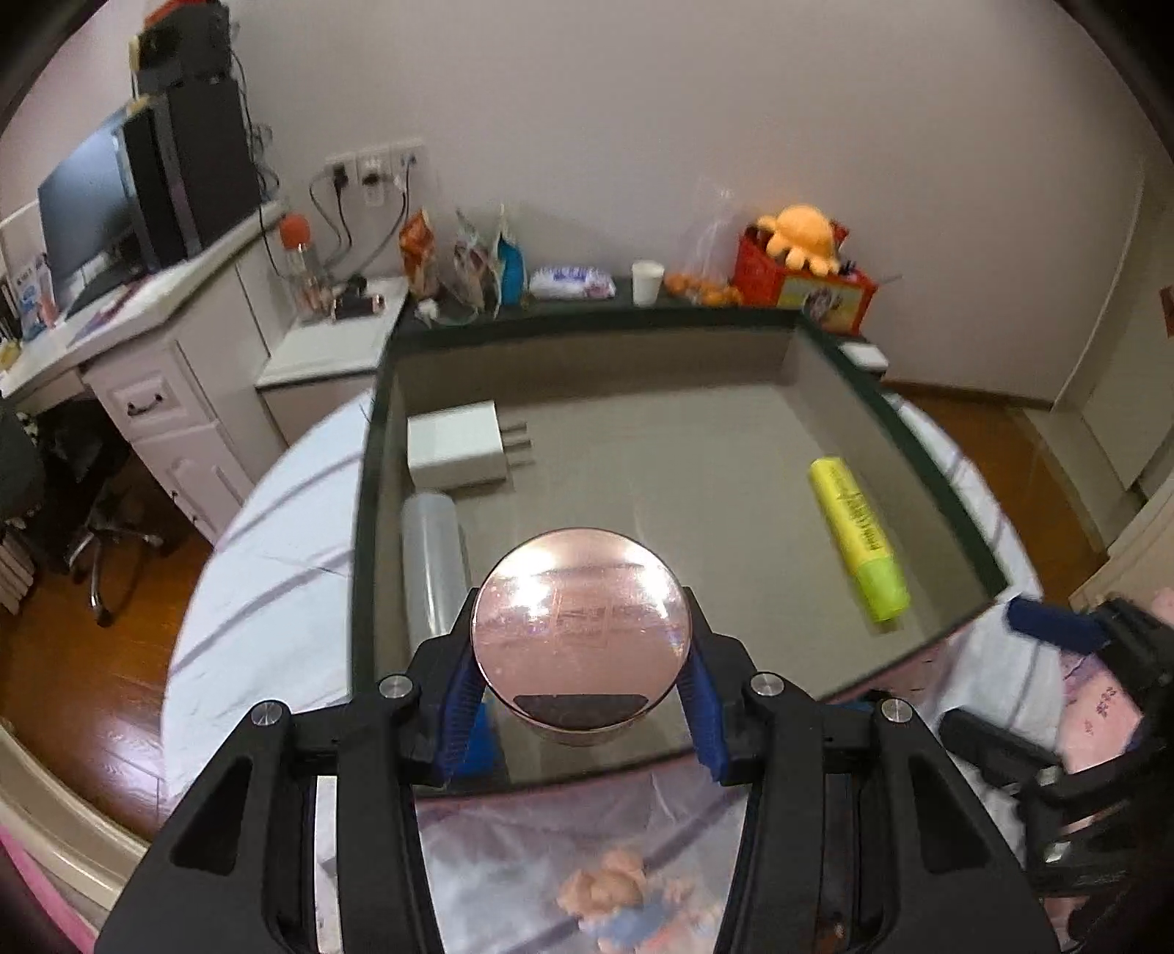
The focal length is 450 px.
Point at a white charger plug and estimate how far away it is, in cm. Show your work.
Position in the image: (459, 445)
Edge pixels: (407, 459), (502, 440)
Size in pixels = sqrt((502 - 407)^2 + (459 - 440)^2) = 97 px
Real size ≈ 5.0 cm
Distance from the camera = focal length * real size / size in pixels = 450 * 5.0 / 97 = 23.2 cm
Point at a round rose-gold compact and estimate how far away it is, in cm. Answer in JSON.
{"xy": [582, 637], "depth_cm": 9.4}
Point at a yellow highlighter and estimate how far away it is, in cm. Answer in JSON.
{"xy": [859, 536], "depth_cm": 20.4}
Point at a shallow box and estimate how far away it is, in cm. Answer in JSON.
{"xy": [910, 470], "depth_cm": 20.4}
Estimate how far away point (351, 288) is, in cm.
89.9
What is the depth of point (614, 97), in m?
0.71
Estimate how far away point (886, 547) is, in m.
0.20
